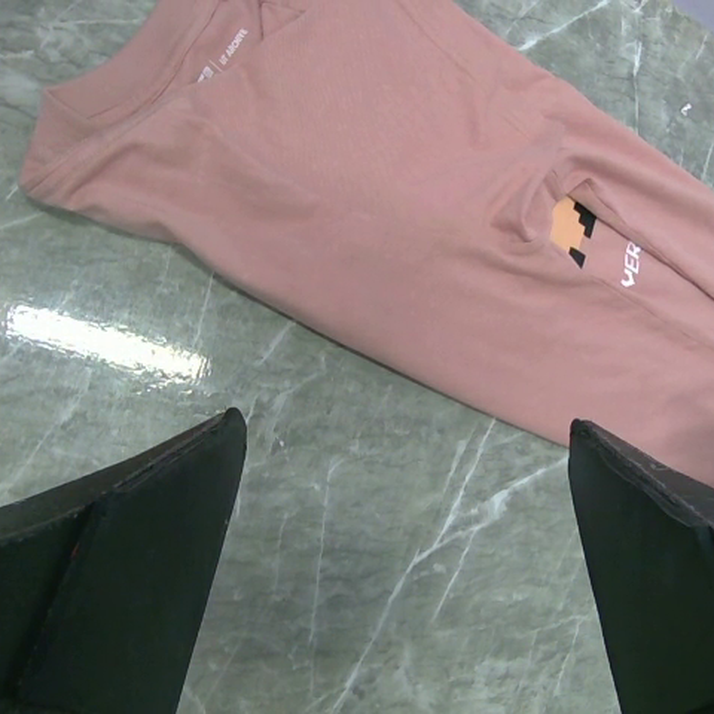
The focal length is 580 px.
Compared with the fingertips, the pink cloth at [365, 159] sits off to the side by 0.035 m left.
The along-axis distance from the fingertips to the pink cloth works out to 0.236 m.
